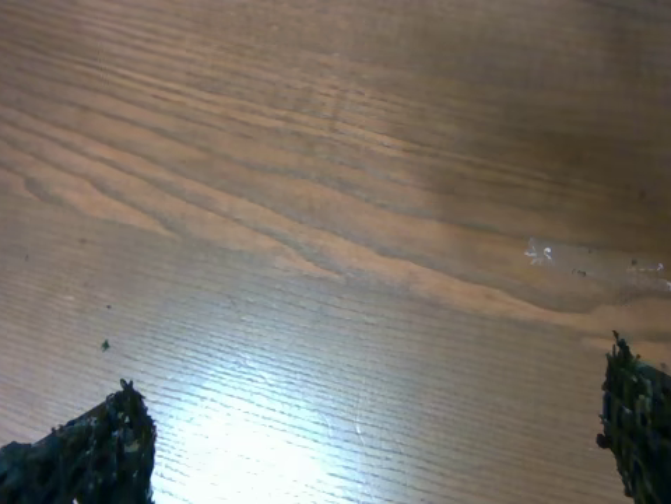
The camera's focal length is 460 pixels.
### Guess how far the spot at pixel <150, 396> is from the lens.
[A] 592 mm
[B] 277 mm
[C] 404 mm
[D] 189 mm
B

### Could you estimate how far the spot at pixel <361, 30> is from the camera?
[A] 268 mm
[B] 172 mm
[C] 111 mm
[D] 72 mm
A

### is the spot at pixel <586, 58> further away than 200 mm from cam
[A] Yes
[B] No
A

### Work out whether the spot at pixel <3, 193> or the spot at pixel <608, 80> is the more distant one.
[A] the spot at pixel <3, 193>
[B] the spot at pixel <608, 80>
A

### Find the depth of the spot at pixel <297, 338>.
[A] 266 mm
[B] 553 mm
A

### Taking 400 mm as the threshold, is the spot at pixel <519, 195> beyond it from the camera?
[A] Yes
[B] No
B

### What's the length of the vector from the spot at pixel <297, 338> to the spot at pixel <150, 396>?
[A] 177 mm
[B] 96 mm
B

